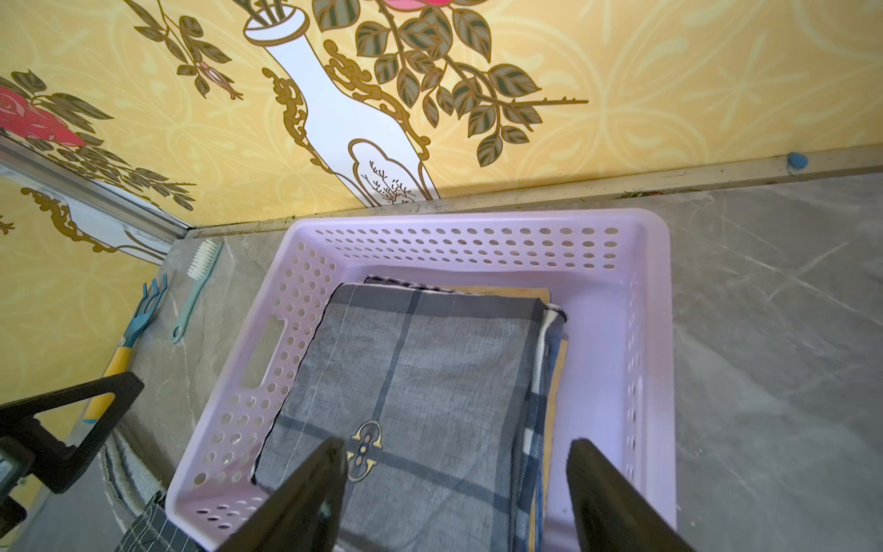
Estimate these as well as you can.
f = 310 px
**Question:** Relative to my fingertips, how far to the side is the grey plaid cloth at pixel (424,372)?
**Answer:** left 2.0 centimetres

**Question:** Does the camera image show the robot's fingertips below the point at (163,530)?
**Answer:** no

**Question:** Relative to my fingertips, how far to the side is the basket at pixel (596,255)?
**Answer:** right 11.2 centimetres

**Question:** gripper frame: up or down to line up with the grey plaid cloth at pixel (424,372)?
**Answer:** down

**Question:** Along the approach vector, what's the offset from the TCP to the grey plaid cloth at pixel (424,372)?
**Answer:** around 12.6 centimetres

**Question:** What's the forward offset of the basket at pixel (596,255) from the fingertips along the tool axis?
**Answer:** around 15.8 centimetres

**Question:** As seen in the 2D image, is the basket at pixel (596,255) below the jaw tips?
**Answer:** no

